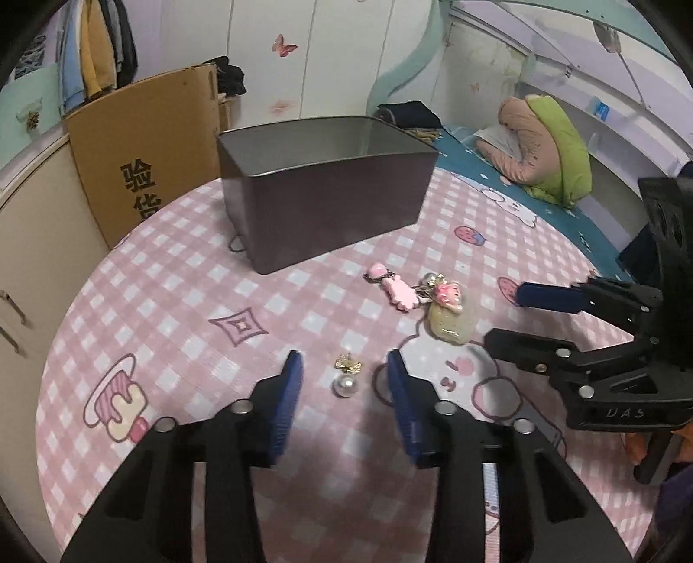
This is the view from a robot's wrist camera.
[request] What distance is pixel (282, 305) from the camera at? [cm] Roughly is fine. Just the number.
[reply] 15
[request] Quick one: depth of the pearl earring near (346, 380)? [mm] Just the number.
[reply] 127
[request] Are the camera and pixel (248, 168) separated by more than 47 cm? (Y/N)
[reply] N
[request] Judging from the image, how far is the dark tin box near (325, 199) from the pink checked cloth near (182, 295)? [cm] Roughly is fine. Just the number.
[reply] 11
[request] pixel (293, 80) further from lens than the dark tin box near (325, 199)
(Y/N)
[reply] Y
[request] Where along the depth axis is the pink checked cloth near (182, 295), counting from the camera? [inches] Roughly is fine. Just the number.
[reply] 6
